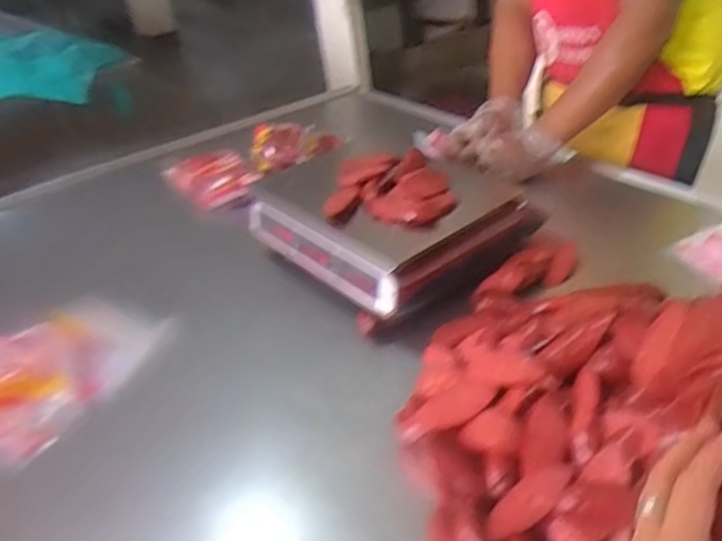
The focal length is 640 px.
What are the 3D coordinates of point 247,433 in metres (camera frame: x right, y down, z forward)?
(-0.157, 0.229, 0.919)

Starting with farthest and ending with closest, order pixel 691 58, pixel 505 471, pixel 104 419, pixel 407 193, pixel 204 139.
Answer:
pixel 204 139
pixel 691 58
pixel 407 193
pixel 104 419
pixel 505 471

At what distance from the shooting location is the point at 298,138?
1290 millimetres

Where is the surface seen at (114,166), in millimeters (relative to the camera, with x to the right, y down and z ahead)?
(-542, -233, 1480)

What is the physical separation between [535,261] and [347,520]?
1.588ft

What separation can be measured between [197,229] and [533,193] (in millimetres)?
617

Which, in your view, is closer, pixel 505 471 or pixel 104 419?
pixel 505 471

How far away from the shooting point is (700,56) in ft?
3.684

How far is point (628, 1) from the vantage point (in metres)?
1.044

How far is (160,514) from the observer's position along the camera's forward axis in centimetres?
88.0

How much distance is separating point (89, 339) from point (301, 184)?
15.42 inches

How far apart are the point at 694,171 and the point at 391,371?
2.688 ft

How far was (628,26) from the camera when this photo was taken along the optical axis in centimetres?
105.9

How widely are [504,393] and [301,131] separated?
84.5 cm

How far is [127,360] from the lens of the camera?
804 mm

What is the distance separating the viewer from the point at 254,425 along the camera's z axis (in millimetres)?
923

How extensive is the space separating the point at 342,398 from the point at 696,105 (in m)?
0.916

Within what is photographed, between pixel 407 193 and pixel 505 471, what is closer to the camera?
pixel 505 471

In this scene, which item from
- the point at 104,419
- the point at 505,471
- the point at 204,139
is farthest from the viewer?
the point at 204,139

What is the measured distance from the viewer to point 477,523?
537mm

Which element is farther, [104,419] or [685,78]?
[685,78]

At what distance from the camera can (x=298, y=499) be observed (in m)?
0.966

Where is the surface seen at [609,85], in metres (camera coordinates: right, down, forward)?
(0.453, -0.337, 1.110)
